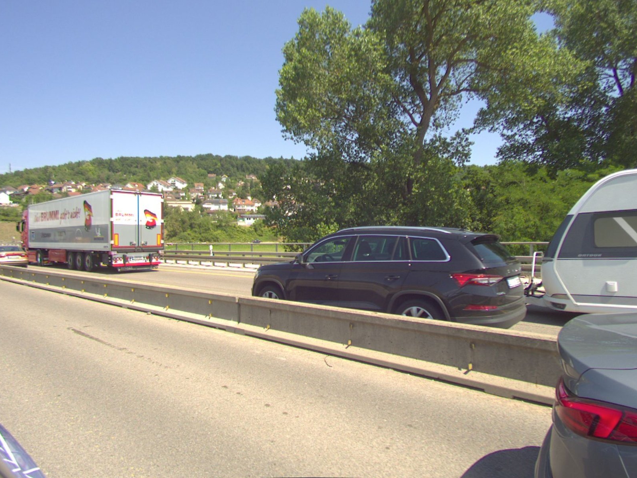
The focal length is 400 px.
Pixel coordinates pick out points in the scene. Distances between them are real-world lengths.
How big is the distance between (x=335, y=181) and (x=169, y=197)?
15.0 m

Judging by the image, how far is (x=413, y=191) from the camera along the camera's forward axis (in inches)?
1212

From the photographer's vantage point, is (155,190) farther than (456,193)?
No

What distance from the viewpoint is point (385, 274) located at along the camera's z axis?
5350mm

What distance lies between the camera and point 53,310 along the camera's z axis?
8.84 metres

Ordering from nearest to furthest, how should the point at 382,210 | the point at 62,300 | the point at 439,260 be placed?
the point at 439,260, the point at 62,300, the point at 382,210

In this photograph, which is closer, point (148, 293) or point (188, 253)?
point (148, 293)

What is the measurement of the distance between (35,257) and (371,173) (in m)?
24.4

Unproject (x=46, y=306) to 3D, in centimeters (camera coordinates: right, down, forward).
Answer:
(-655, 157, 951)

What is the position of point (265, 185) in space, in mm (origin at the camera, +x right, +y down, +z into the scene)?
(-4018, -3961, 30358)

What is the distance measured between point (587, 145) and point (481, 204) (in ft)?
38.3

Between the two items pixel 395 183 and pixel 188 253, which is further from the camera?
pixel 395 183

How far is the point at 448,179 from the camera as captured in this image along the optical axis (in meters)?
25.0

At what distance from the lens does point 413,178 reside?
26.4m

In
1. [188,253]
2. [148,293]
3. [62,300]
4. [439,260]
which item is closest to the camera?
[439,260]

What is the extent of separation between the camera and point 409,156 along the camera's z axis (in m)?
26.2

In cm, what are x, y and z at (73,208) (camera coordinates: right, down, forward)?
(-1318, -158, 2125)

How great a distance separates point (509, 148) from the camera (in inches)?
1564

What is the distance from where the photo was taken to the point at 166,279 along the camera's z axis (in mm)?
16360

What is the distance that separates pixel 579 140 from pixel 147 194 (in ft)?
113

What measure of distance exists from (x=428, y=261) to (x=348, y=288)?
1.19 meters

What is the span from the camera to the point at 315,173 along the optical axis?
3497 cm

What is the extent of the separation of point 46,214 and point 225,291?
18758mm
